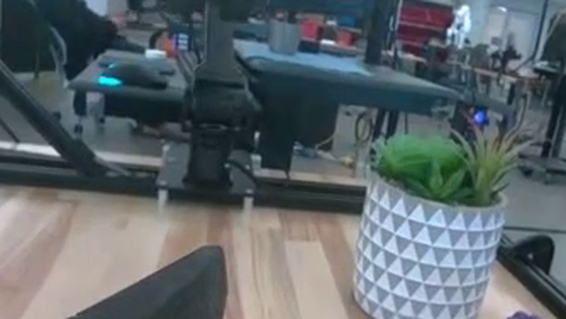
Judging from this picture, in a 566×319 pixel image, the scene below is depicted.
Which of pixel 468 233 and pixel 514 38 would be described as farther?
pixel 514 38

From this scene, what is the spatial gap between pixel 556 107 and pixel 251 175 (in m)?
4.266

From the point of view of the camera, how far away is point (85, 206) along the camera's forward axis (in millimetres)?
673

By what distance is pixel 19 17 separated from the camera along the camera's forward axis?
3766mm

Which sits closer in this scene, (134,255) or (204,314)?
(204,314)

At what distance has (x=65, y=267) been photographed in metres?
0.529

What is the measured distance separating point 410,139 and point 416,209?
0.258 feet

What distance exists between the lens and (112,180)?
72.3 cm

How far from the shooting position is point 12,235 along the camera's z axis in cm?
58.2

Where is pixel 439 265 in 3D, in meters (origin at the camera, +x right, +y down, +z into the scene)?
(0.133, 0.090, 0.454)

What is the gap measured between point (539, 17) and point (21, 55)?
427.0 cm

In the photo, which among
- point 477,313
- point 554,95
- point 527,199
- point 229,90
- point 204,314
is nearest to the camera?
point 204,314

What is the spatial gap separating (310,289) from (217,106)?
0.266 m

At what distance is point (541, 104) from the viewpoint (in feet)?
14.939

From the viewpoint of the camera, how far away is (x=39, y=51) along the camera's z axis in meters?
3.811

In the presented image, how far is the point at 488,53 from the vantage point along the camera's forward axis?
4.815 metres

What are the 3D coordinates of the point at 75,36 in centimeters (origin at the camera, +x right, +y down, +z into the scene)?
(-126.1, -75.6, 361.4)

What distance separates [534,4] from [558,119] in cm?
125.5

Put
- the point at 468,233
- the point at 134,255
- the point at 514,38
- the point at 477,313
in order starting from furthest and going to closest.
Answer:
1. the point at 514,38
2. the point at 134,255
3. the point at 477,313
4. the point at 468,233

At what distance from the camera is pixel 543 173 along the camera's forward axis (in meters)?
4.422

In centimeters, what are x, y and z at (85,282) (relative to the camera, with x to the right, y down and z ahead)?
(-17.0, 10.8, 50.6)

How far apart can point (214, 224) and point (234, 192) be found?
0.071 meters

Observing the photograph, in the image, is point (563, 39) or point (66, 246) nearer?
point (66, 246)
